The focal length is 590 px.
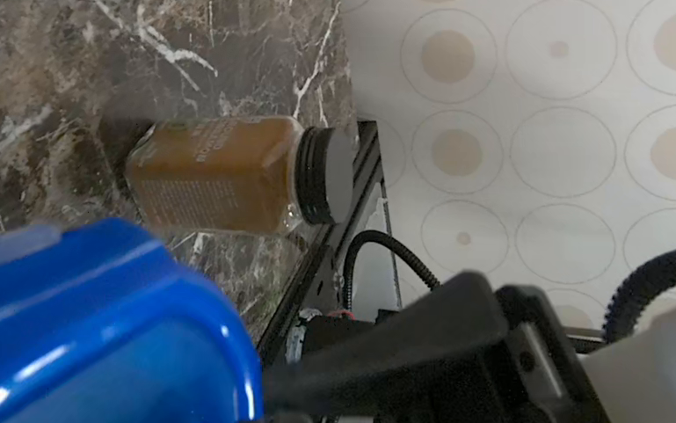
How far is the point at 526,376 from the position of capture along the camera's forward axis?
7.95 inches

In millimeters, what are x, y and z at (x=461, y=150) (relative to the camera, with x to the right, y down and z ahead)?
(142, -72, 720)

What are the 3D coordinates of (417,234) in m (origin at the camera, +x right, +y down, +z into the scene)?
(0.098, 0.022, 0.801)

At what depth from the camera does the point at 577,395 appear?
19.6 cm

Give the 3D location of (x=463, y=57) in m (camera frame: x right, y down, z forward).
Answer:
(0.136, -0.162, 0.658)

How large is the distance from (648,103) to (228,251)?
1.545 ft

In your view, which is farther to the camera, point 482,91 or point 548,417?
point 482,91

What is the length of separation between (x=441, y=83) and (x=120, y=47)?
466 mm

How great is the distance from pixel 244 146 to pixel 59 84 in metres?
0.086

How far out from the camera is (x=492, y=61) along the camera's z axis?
0.652 meters

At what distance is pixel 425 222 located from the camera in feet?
2.588

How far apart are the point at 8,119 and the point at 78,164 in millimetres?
43

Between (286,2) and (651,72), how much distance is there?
385 millimetres

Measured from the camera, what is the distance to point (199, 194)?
0.906 feet

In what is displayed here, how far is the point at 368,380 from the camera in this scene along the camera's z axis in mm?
177

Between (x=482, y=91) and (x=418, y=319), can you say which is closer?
(x=418, y=319)

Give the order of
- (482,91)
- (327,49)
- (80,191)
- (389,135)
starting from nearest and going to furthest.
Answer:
(80,191) → (327,49) → (482,91) → (389,135)

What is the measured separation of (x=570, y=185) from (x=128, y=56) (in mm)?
559

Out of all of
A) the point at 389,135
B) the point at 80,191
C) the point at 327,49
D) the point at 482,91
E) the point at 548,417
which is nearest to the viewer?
the point at 548,417

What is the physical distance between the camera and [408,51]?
2.197 feet

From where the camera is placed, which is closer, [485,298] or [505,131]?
[485,298]

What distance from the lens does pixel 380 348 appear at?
0.174 m

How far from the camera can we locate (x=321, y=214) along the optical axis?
0.267m
